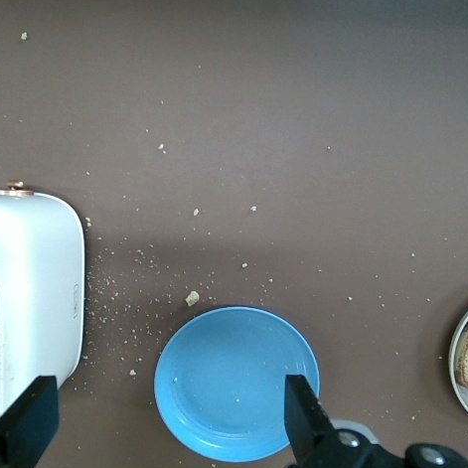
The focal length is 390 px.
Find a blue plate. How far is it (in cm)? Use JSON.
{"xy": [234, 380], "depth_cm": 47.7}
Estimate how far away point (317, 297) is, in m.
0.469
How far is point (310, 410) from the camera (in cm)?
12.0
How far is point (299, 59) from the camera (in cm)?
43.5
